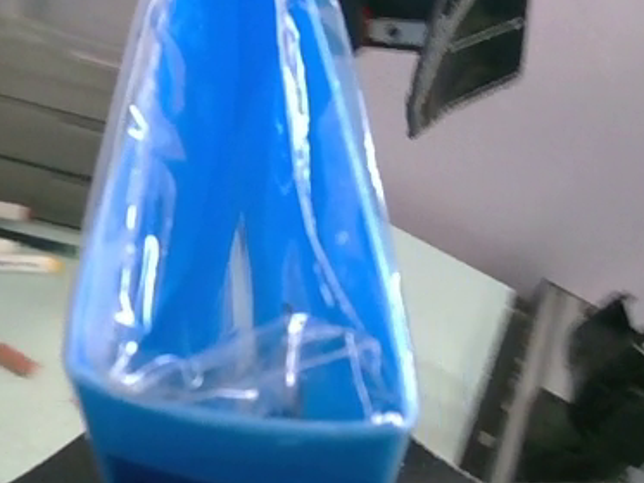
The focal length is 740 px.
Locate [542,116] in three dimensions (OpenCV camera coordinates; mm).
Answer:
(226, -129, 790)

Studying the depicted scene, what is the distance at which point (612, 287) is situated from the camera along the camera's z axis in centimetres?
83.4

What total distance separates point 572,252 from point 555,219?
0.138 ft

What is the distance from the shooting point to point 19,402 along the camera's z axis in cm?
45.7

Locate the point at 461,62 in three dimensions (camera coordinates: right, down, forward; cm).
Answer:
(5.3, -6.8, 29.1)

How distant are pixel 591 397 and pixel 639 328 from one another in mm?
57

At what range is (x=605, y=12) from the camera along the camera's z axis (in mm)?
734

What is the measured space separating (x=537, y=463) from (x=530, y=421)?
0.179ft

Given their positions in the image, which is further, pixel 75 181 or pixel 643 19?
pixel 643 19

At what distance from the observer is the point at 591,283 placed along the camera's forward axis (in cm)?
84.1

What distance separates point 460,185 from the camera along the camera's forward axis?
0.848 m

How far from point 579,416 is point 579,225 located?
13.43 inches

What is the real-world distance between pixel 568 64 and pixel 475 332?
11.14 inches

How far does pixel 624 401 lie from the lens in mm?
495

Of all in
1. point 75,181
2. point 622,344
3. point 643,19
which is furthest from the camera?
point 643,19

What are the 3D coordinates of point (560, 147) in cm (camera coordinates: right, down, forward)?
(24.5, -9.7, 79.7)

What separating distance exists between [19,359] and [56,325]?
0.170ft

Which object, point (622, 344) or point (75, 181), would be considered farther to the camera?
point (75, 181)

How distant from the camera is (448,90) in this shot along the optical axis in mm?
284

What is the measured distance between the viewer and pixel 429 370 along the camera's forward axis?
64.8cm

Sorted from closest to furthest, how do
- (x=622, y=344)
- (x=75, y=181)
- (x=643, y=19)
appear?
(x=622, y=344) → (x=75, y=181) → (x=643, y=19)

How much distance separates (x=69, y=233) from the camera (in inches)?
24.03
